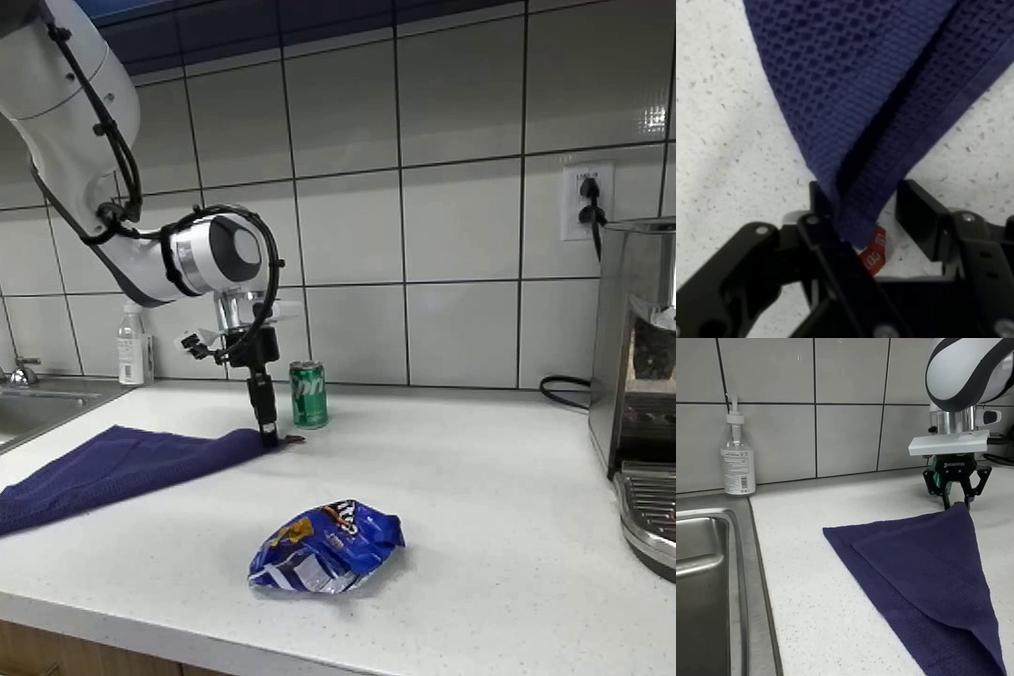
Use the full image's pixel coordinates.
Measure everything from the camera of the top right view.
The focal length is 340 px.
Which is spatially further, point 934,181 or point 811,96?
point 934,181

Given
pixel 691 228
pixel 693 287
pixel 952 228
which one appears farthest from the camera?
pixel 691 228

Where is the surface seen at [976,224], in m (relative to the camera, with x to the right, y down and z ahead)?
(0.044, 0.019, 0.122)

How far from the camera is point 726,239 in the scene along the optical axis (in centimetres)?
20.3

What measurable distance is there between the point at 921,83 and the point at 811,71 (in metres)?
0.048

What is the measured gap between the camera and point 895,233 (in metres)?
0.185

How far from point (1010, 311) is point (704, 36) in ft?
0.523

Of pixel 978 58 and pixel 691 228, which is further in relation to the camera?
pixel 691 228

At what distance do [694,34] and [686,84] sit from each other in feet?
0.084

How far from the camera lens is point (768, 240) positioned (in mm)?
110

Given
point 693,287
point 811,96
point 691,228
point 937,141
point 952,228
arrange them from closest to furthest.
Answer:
point 693,287 → point 952,228 → point 811,96 → point 937,141 → point 691,228

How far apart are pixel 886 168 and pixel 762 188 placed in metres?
0.068

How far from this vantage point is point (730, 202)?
0.629ft

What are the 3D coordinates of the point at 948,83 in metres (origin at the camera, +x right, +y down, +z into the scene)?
(0.043, -0.036, 0.150)

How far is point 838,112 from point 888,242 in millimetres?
82

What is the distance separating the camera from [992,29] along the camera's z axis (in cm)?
13.9

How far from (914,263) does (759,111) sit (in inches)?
4.50

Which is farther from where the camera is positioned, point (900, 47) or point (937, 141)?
point (937, 141)

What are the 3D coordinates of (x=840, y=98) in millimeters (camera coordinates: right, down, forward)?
(-2, -29, 141)

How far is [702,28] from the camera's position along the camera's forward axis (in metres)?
0.155

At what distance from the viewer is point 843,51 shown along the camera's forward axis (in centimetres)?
13.7

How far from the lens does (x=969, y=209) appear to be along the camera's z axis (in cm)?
17.3

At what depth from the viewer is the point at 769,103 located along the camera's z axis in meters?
0.166
